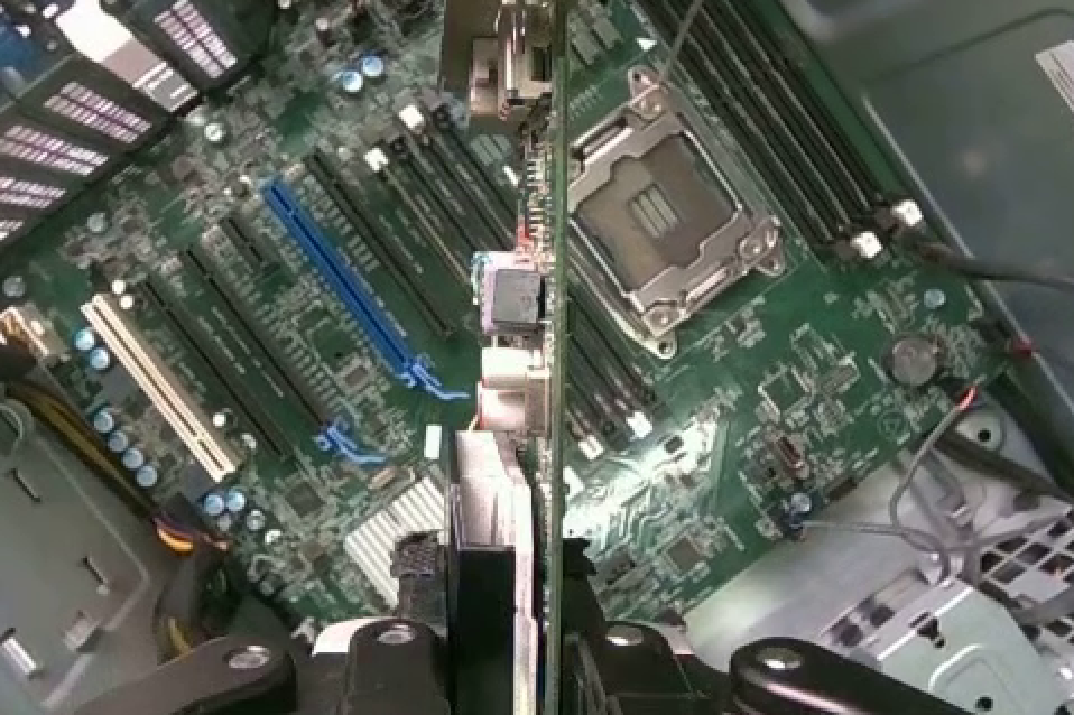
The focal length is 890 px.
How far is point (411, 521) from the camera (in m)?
0.353
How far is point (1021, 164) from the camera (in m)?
0.295
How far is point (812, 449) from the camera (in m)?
0.364
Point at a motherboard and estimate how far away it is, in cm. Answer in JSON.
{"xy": [252, 310], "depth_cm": 35.1}
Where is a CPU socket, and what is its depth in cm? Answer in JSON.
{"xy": [664, 231], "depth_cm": 35.4}
